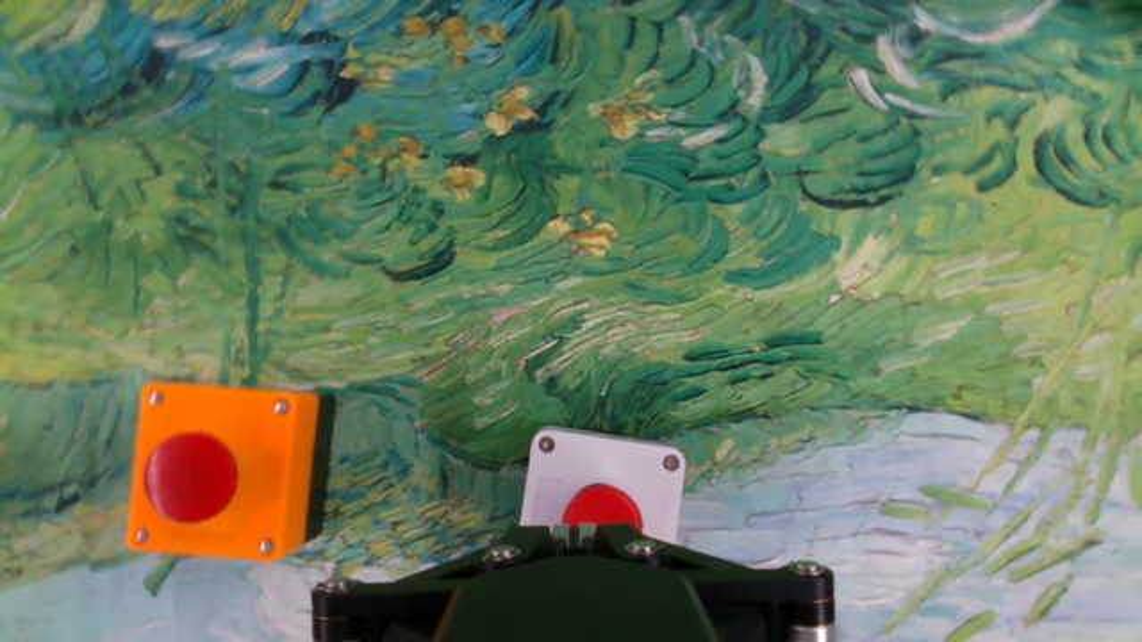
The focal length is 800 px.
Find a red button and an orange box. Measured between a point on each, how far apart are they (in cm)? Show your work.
Red button: at (600, 487), depth: about 34.5 cm
Orange box: at (222, 471), depth: about 35.4 cm
Offset in the image plane: about 16.5 cm
Depth offset = 35.4 - 34.5 = 0.9 cm
Straight-line distance = sqrt(offset in the image plane^2 + depth offset^2) = sqrt(16.5^2 + 0.9^2) = 16.5 cm
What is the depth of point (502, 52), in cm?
45.1
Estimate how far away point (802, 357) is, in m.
0.441
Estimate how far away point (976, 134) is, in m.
0.447
